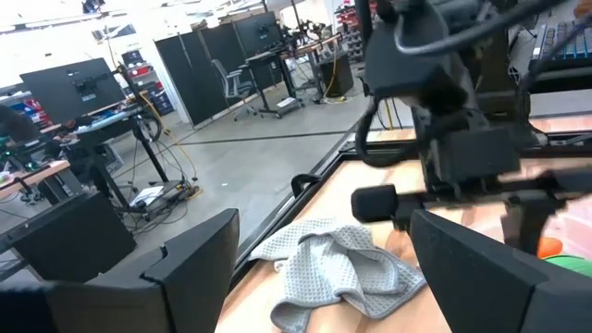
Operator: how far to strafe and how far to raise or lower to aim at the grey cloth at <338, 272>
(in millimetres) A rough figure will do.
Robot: right by 57 mm and down by 293 mm
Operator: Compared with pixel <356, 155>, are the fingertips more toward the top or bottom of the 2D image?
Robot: bottom
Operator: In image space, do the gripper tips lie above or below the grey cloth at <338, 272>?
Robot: above
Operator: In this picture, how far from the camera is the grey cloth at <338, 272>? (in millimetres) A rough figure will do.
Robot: 523 mm
